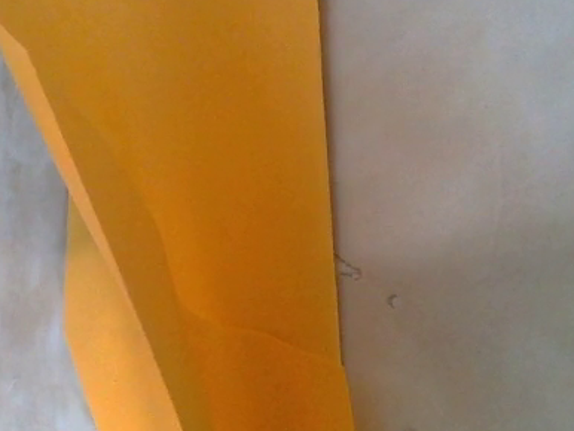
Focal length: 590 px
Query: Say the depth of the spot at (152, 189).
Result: Depth: 11.2cm.
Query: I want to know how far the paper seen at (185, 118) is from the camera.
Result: I'd estimate 10.9cm.
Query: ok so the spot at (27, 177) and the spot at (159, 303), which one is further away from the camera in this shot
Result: It's the spot at (27, 177).
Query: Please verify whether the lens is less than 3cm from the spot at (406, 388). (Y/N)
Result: N
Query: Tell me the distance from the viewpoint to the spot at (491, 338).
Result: About 7.1cm from the camera.
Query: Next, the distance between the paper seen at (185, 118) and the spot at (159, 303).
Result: roughly 3.6cm
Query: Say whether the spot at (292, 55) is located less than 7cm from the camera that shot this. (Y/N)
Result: N
